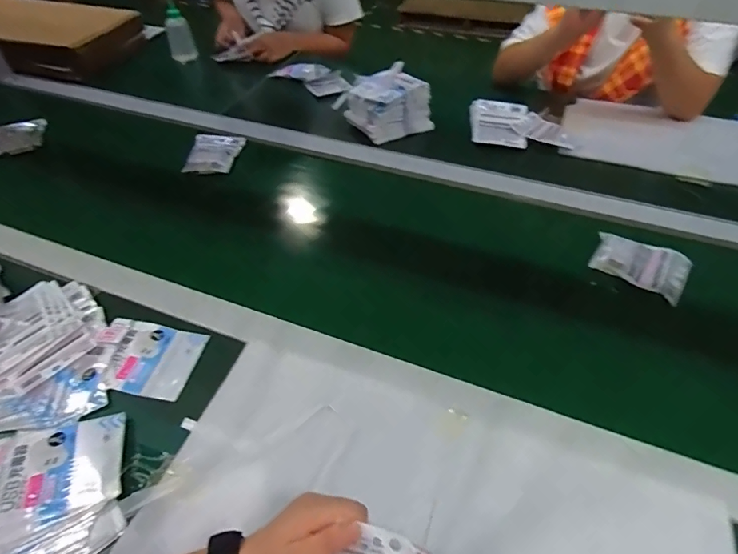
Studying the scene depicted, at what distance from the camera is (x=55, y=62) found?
1091 millimetres

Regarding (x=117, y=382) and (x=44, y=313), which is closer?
(x=117, y=382)

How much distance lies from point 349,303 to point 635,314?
47.6cm

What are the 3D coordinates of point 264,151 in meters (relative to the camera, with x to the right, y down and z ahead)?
(-0.206, -0.246, 0.881)

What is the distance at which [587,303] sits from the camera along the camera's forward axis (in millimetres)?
769

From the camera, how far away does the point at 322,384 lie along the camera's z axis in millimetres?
532

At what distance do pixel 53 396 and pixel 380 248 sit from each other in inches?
19.89

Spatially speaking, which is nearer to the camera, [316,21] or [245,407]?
[245,407]

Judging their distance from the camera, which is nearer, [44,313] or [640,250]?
[44,313]

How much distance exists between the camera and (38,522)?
0.43 meters

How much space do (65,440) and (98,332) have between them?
0.15 meters

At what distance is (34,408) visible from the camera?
515 millimetres

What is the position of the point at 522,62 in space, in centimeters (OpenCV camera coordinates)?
(33.3, -46.6, 97.7)

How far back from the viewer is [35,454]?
473 mm

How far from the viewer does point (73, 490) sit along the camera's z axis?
0.46 metres

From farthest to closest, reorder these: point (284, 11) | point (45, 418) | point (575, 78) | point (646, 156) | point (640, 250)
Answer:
point (284, 11)
point (575, 78)
point (646, 156)
point (640, 250)
point (45, 418)

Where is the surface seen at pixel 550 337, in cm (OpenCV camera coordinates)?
(32.0, 10.7, 79.5)

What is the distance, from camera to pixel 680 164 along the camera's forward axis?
2.784 feet

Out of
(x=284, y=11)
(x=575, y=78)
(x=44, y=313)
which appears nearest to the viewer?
(x=44, y=313)

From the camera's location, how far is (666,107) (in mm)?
944

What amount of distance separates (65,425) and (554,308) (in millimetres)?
731

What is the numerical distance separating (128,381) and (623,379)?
2.461 ft

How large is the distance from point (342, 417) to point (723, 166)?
0.84 metres
